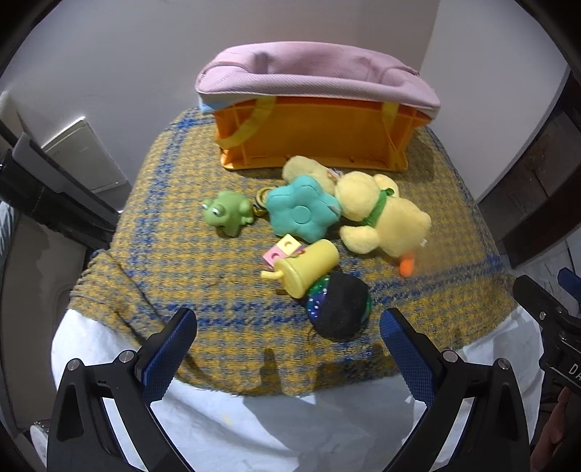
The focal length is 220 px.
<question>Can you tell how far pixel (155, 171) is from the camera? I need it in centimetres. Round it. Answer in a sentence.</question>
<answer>Along the camera's viewing axis, pixel (155, 171) is 32 centimetres out.</answer>
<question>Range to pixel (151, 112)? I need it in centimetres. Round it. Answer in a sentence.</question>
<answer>The depth of pixel (151, 112) is 50 centimetres.</answer>
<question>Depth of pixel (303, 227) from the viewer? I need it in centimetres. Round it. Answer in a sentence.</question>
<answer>The range from the camera to pixel (303, 227) is 23 centimetres.</answer>
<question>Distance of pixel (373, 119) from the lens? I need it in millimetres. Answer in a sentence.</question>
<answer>Pixel (373, 119) sits 234 millimetres from the camera.</answer>
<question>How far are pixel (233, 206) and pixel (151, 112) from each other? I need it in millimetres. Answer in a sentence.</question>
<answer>The distance from pixel (233, 206) to pixel (151, 112) is 563 millimetres.</answer>
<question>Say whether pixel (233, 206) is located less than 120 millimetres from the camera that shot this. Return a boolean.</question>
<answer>false</answer>
